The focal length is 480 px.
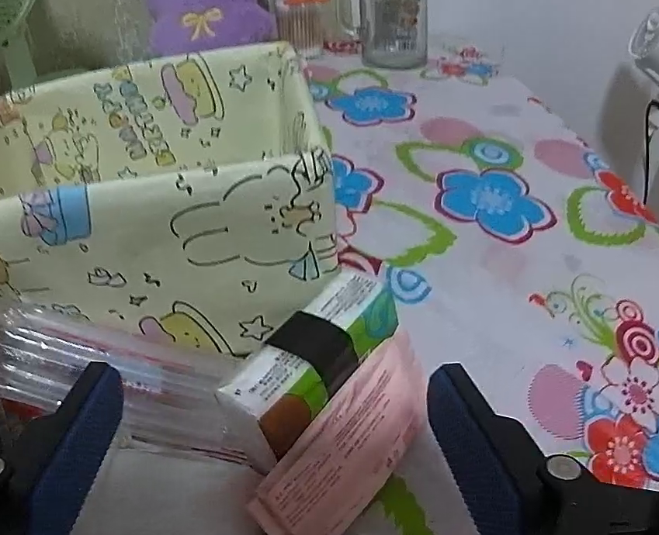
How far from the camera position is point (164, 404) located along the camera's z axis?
0.17 metres

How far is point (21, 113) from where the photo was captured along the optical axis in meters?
0.25

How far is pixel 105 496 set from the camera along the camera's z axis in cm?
13.6

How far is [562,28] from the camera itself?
601 millimetres

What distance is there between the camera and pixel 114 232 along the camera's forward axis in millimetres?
155

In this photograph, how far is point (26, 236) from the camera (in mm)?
145

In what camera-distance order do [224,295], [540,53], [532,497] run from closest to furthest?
[532,497] < [224,295] < [540,53]

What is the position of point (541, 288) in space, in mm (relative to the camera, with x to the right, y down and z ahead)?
(114, 12, 238)

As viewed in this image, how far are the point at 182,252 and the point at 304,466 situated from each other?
0.09 metres

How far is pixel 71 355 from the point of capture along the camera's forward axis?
0.16 m

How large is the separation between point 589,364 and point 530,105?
11.92 inches

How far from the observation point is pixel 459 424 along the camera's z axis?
0.10 meters

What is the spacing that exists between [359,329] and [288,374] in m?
0.03

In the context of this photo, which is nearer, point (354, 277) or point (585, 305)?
point (354, 277)

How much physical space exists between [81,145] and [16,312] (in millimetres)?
152

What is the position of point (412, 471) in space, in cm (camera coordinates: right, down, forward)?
(3.3, 7.8, 17.0)

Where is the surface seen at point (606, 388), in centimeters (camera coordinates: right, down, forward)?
(12.8, 5.6, 18.8)

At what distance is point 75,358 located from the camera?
6.20 inches

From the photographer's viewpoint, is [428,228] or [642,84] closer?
[428,228]

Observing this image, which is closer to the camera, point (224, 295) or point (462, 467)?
point (462, 467)

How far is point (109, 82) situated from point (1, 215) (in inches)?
6.05

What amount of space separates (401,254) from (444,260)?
0.02m

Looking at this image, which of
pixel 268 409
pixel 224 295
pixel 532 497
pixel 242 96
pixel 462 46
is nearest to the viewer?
pixel 532 497
